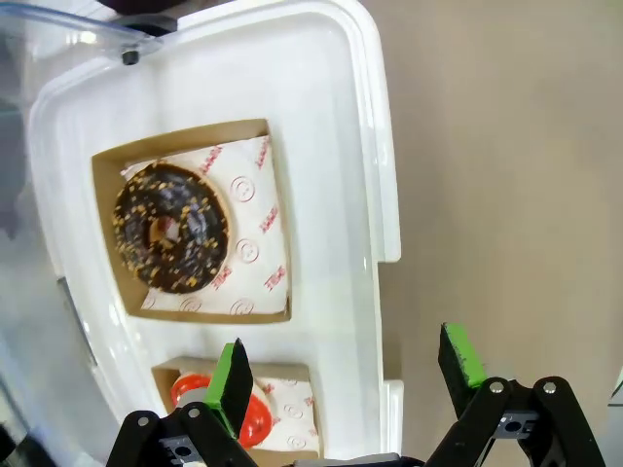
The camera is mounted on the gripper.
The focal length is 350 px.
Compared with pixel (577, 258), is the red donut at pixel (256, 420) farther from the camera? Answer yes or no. Yes.
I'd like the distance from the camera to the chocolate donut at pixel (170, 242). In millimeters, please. Depth: 235mm.
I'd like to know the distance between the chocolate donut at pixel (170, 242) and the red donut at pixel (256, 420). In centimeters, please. Somewhere around 16.2cm.
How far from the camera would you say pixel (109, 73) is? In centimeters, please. It's 22.3cm away.
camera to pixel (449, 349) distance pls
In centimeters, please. 12.7cm or so.
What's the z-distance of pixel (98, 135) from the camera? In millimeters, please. 250mm from the camera.
